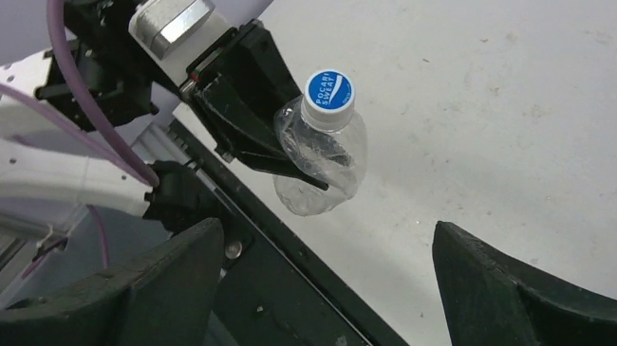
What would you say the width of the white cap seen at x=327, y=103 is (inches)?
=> To grasp the white cap seen at x=327, y=103, the gripper must open about 1.1 in.
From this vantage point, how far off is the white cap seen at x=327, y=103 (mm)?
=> The white cap seen at x=327, y=103 has a depth from the camera of 227 mm.
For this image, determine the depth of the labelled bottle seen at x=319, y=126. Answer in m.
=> The labelled bottle seen at x=319, y=126 lies at roughly 0.241 m from the camera.
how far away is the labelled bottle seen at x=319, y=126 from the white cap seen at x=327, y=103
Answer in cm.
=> Measured point to point, the white cap seen at x=327, y=103 and the labelled bottle seen at x=319, y=126 are 1.9 cm apart.
